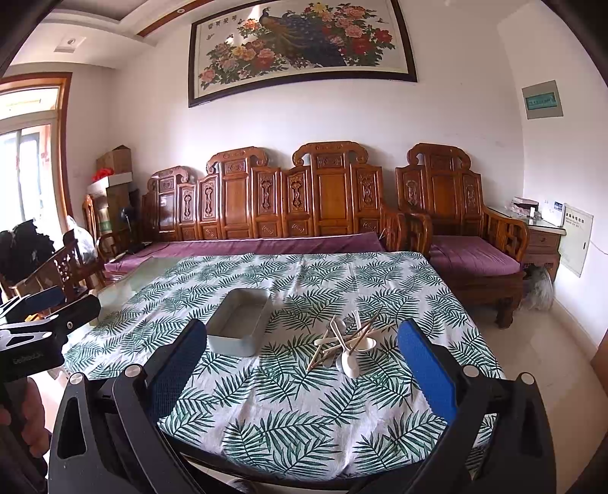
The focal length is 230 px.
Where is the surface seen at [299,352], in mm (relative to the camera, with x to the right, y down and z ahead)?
(-7, 202, 466)

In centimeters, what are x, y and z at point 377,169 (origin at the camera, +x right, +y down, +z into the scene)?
(50.3, -58.7, 144.3)

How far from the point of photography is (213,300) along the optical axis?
2.238 feet

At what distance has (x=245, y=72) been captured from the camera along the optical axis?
52.93 inches

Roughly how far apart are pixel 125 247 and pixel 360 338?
2.003 meters

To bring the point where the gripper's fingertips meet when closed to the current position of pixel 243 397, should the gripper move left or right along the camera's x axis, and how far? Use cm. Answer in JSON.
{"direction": "left", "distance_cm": 10.7}

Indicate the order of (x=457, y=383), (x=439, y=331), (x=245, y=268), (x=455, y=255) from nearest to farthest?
(x=457, y=383), (x=439, y=331), (x=245, y=268), (x=455, y=255)

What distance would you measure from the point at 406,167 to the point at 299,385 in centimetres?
151.0

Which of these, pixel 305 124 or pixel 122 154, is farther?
pixel 122 154

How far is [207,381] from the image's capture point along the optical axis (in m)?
0.388

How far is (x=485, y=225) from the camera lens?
1.284m

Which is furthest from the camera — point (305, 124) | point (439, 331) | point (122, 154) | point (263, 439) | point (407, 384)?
point (122, 154)

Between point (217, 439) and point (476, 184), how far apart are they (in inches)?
75.74

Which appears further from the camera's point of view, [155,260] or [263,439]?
[155,260]

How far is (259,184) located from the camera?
1606mm

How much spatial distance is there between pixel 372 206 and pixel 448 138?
0.817m

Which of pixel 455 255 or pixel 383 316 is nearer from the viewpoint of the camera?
pixel 383 316

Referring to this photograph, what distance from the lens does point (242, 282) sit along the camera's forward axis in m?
0.784

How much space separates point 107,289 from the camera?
762 millimetres

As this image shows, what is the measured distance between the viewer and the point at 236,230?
5.528 ft

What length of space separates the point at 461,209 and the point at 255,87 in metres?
1.749

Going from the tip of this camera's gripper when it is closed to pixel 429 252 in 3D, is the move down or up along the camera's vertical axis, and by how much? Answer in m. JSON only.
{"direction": "up", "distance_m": 0.056}

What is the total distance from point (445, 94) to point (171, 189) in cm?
234.8

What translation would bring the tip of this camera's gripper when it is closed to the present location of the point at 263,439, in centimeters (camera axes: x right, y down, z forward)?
(-6.1, 24.3, 14.4)

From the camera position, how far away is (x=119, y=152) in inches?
62.23

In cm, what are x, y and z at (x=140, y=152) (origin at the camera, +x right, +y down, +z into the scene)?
(-158.7, -101.2, 171.4)

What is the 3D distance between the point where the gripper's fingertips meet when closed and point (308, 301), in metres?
0.526
